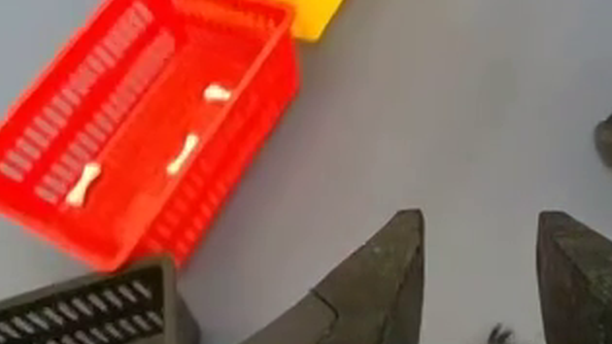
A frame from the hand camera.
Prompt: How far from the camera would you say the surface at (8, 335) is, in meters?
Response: I'd estimate 0.300 m.

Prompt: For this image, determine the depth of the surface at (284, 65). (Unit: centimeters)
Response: 33.7 cm from the camera.

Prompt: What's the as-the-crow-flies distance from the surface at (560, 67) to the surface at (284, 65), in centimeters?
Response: approx 14.8 cm

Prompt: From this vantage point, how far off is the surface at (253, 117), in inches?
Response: The surface at (253, 117) sits about 13.0 in away.

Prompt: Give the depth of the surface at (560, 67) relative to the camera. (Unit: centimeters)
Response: Approximately 31.9 cm.

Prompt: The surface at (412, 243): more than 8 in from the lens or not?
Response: No.

